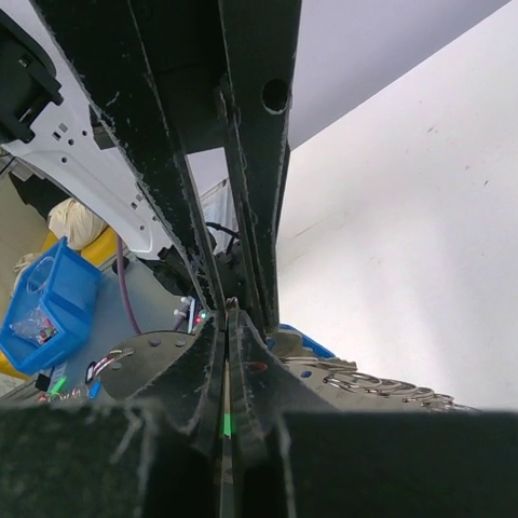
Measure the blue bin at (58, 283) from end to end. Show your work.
True span ≈ 25.9 cm
Endpoints: (28, 374), (75, 251)
Span in the image = sqrt((75 - 28)^2 + (374 - 251)^2) = 132 px
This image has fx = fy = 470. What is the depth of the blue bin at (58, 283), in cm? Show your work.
Distance from the camera = focal length * true span / span in the image = 470 * 25.9 / 132 = 92.2 cm
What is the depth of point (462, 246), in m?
0.44
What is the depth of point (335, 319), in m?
0.49
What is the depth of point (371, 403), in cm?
16.1
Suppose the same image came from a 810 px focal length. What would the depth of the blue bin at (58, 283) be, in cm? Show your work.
Distance from the camera = focal length * true span / span in the image = 810 * 25.9 / 132 = 158.9 cm
